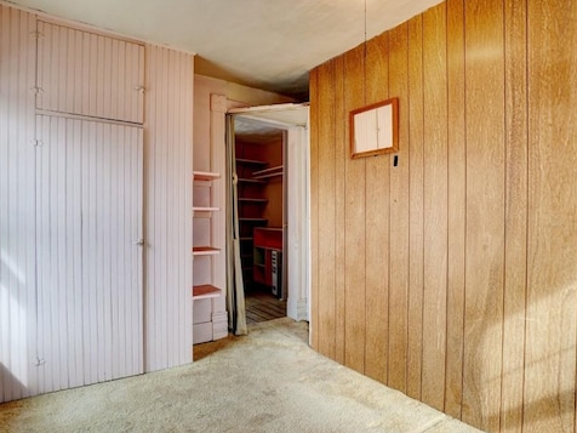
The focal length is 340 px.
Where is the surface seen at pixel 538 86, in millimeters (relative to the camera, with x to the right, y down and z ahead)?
(1263, -654, 1889)

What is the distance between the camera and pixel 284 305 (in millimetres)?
4857

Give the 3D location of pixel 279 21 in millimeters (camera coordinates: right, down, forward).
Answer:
(-74, -1351, 2454)

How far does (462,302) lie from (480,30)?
158 centimetres

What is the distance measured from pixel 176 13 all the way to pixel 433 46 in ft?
5.61

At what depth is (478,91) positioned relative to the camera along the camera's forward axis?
212 cm

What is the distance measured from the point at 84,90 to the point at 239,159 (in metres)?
3.79

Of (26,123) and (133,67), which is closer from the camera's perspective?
(26,123)

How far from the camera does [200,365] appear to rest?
9.10ft

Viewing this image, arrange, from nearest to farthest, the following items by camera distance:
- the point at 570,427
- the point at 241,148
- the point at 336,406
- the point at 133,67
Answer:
the point at 570,427 → the point at 336,406 → the point at 133,67 → the point at 241,148

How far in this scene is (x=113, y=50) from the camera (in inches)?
101

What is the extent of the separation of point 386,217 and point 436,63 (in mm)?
1036

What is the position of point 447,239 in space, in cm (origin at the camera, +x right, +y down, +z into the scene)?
(99, 15, 224)

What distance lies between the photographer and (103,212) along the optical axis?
246cm

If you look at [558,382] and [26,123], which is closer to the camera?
[558,382]

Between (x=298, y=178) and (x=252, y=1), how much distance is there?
2188mm

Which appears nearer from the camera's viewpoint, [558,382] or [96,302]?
[558,382]

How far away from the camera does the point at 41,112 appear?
7.43ft

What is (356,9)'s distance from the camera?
2.34 metres

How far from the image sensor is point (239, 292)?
3594 millimetres

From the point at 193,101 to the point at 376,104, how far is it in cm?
164

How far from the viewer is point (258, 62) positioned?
3127 mm

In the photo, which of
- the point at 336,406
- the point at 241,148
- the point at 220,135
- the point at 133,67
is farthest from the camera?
the point at 241,148
